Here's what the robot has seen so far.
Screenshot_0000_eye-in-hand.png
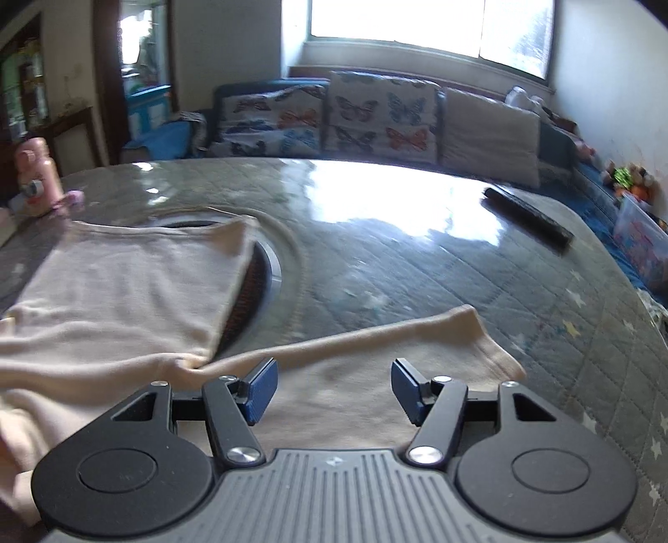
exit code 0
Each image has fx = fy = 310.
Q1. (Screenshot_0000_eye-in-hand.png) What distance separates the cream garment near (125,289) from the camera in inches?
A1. 10.2 inches

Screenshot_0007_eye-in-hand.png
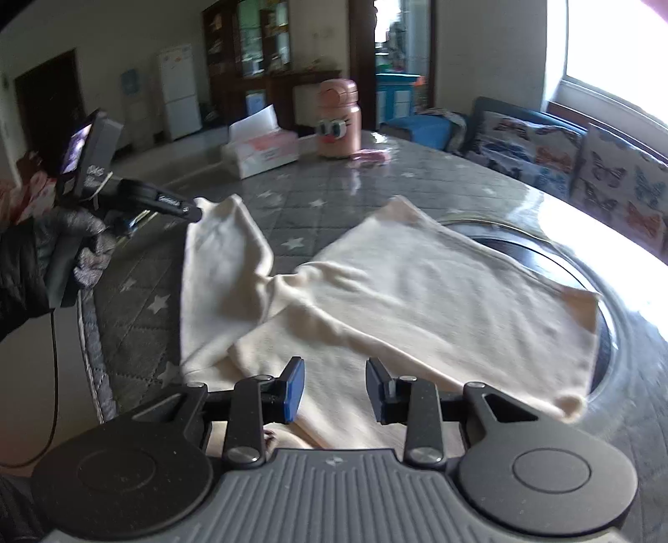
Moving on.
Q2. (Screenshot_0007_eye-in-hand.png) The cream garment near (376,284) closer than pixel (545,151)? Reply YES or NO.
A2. YES

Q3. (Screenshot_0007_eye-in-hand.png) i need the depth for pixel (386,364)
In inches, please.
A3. 8.4 inches

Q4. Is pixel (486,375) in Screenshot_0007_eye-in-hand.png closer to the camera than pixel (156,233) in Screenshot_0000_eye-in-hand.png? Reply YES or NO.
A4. YES

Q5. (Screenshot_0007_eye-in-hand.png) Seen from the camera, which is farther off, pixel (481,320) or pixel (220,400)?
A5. pixel (481,320)

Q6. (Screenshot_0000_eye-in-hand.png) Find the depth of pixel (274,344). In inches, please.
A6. 8.9 inches

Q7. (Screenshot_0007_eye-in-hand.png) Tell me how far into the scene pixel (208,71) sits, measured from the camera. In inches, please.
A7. 141.8 inches

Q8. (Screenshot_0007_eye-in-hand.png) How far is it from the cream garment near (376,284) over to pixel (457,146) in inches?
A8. 63.5 inches

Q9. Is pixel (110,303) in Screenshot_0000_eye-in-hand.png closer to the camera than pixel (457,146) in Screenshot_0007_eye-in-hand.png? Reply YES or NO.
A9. YES

